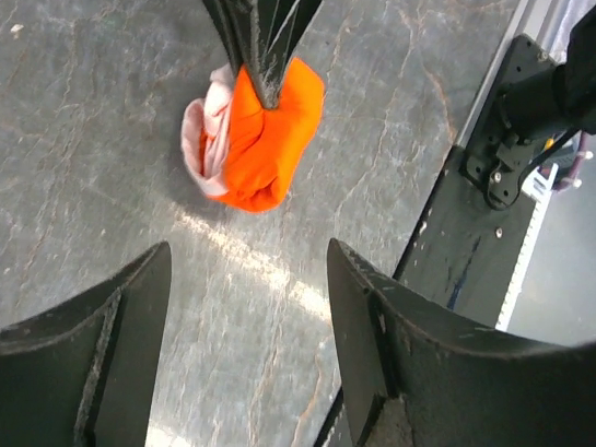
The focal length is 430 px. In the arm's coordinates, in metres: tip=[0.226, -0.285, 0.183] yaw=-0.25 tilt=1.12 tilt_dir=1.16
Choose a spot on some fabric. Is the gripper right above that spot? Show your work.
Fabric: pixel (243, 149)
Where the gripper would land: (176, 269)
Offset right in the image ≈ 0.029 m
Offset up in the image ≈ 0.071 m
Image right, in the arm's axes = (cos(yaw), sin(yaw)) = (cos(-0.25), sin(-0.25)) = (0.969, -0.247)
Image up, in the arm's axes = (-sin(yaw), cos(yaw)) = (0.247, 0.969)
Move = offset right × image right + offset up × image up = 0.029 × (0.969, -0.247) + 0.071 × (0.247, 0.969) = (0.046, 0.062) m
Goal = tip + move = (0.226, -0.285) + (0.046, 0.062) = (0.272, -0.223) m
Length of the move = √(0.046² + 0.062²) = 0.077 m
Lined up (within 0.02 m)? 0.077 ≥ 0.02, so no
